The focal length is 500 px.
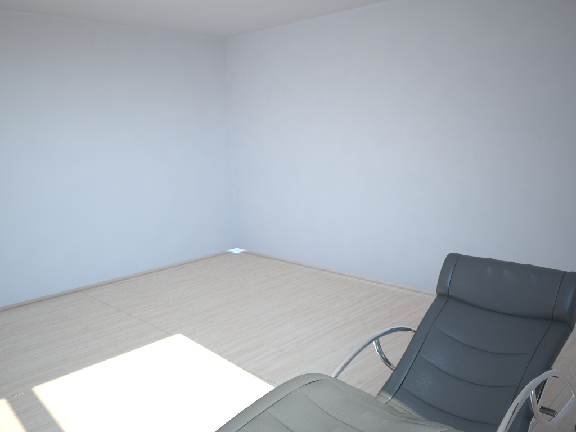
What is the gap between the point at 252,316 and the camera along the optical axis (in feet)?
15.3

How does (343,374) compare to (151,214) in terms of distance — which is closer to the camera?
(343,374)

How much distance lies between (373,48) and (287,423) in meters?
4.27

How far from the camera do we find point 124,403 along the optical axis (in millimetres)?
3248

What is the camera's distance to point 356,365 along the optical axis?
3.66 metres

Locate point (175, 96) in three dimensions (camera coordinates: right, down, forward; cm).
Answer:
(-141, -150, 625)

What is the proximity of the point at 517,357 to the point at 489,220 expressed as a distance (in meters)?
2.35

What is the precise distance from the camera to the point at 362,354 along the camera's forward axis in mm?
3835

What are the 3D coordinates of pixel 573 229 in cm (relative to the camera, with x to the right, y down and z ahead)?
(234, 11, 409)

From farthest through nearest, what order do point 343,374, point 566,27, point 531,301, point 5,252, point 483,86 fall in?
point 5,252 > point 483,86 > point 566,27 > point 343,374 > point 531,301

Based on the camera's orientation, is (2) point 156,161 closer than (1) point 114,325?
No

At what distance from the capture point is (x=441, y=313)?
2818 millimetres

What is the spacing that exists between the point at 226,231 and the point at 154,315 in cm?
242

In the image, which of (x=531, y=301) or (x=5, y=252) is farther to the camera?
(x=5, y=252)

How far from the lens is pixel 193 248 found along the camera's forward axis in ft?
21.9

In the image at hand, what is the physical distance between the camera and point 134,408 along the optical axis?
319cm

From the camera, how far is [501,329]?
2.61 m

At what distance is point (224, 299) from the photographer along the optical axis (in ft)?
17.0

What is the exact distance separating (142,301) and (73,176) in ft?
5.18

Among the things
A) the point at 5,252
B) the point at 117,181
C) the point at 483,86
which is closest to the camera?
the point at 483,86

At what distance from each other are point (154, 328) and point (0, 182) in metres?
2.17

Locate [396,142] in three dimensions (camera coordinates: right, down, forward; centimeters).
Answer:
(111, -76, 513)

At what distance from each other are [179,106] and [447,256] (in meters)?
4.37
